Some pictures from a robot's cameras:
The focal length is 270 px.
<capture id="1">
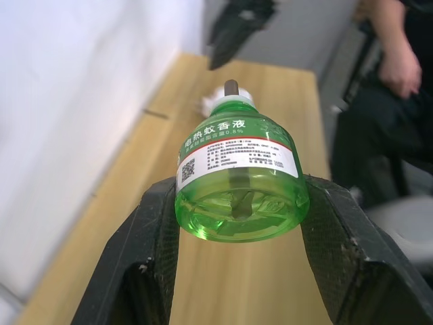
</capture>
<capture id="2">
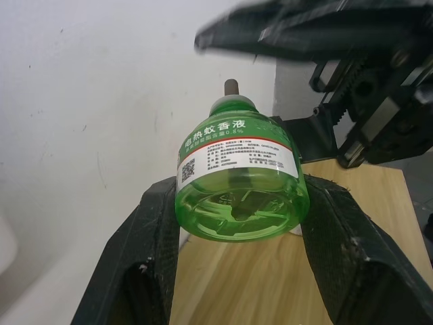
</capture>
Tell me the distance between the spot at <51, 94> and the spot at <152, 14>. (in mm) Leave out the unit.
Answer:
114
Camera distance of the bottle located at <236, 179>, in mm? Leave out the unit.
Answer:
67
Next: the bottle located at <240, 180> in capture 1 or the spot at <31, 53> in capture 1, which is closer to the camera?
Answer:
bottle located at <240, 180> in capture 1
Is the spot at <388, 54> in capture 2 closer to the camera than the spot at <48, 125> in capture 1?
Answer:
Yes.
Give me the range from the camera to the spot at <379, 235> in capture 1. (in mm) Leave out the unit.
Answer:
60
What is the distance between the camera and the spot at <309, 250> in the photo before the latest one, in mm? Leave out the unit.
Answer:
85
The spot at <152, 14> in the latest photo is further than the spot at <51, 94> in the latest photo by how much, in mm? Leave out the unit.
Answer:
67
